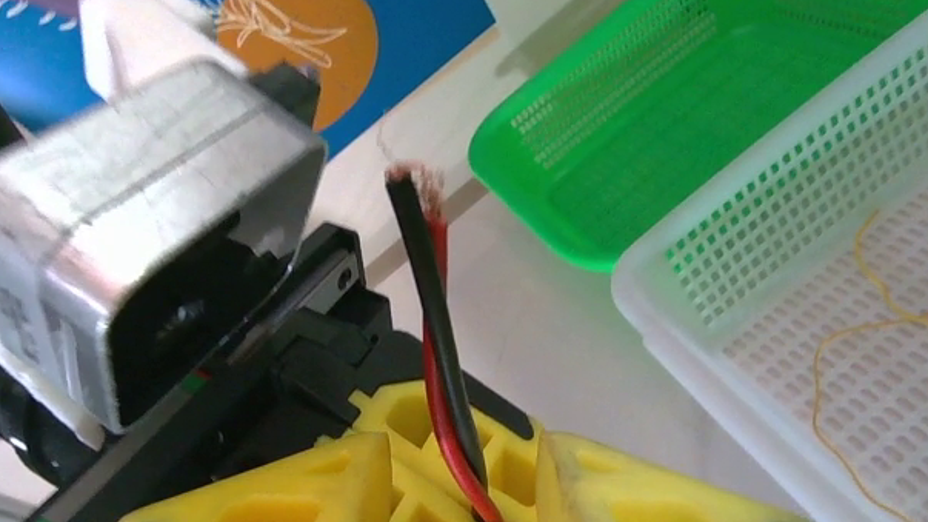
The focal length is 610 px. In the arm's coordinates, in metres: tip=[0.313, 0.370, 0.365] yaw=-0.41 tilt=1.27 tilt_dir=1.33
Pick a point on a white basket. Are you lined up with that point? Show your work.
White basket: pixel (733, 290)
Spot straight below the gripper: (529, 515)
Error right in the image: about 0.058 m
Error up in the image: about 0.240 m
Image right, in the arm's axes = (cos(yaw), sin(yaw)) = (cos(-0.41), sin(-0.41)) = (0.917, -0.399)
Image up, in the arm's axes = (-sin(yaw), cos(yaw)) = (0.399, 0.917)
Move = error right * image right + error up * image up = 0.058 * (0.917, -0.399) + 0.240 * (0.399, 0.917) = (0.149, 0.197) m
Goal = tip + move = (0.313, 0.370) + (0.149, 0.197) = (0.462, 0.567) m
Length of the move = sqrt(0.149^2 + 0.197^2) = 0.247 m
Lined up (within 0.02 m)? 0.247 >= 0.02, so no
